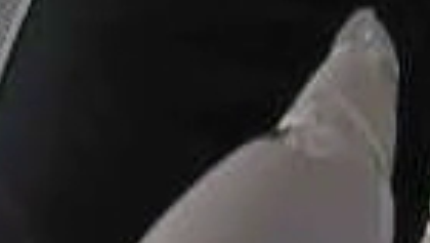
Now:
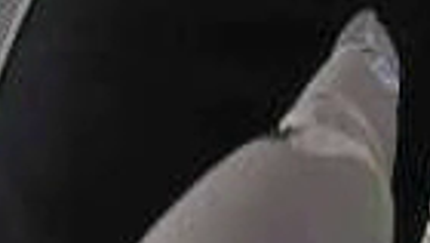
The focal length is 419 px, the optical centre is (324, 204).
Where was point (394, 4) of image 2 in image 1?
[392, 4]
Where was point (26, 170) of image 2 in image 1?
[25, 179]
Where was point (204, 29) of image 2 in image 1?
[202, 34]
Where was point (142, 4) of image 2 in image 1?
[139, 10]
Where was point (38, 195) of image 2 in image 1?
[38, 203]
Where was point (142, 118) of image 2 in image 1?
[142, 124]
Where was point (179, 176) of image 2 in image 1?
[180, 182]
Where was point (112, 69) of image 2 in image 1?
[110, 75]
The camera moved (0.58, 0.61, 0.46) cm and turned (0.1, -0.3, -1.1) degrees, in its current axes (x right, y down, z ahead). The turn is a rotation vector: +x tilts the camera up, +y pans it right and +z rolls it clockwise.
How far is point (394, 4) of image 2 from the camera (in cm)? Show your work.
Same point in image 1: (392, 4)
Lens distortion: too large to triangulate
Depth ≈ 77.3 cm
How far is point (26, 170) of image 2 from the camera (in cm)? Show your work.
Same point in image 1: (25, 179)
Lens distortion: too large to triangulate
Depth ≈ 100.6 cm
